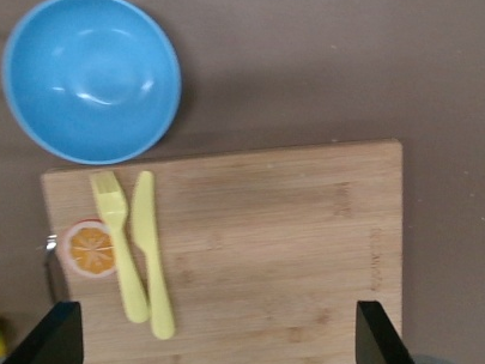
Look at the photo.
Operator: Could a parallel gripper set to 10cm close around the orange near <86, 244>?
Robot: yes
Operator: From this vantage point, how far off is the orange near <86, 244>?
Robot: 42.8cm
